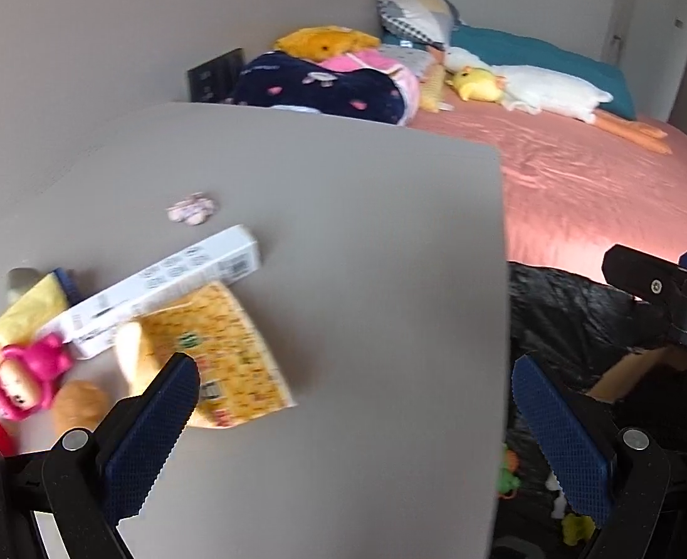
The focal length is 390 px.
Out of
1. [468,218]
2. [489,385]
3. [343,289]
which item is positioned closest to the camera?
[489,385]

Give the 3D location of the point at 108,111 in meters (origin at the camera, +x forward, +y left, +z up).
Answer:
(0.404, 0.312, 0.213)

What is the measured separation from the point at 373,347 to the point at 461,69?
146.7 centimetres

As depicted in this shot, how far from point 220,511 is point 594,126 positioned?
1759 millimetres

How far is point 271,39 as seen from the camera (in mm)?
728

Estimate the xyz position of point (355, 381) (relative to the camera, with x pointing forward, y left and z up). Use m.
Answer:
(0.214, -0.006, -0.057)

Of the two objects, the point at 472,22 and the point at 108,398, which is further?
the point at 472,22

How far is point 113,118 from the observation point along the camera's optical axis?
1.365 feet

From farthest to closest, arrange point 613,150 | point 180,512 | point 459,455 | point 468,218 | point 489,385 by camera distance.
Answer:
point 613,150
point 468,218
point 489,385
point 459,455
point 180,512

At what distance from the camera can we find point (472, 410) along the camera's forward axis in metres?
0.201

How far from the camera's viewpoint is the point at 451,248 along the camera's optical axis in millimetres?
297

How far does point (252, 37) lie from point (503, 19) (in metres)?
2.404

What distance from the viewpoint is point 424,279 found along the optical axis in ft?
0.892

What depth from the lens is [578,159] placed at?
3.416ft

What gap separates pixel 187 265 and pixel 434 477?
191mm

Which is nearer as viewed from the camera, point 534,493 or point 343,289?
point 343,289

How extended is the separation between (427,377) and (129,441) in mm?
177

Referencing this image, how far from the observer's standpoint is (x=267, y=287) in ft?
0.857

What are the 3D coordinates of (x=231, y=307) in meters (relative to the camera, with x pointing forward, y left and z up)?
(0.225, 0.067, -0.017)

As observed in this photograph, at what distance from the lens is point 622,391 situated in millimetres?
463

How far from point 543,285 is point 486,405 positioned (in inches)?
10.04

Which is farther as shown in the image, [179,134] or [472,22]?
[472,22]

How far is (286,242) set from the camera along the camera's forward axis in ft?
0.961
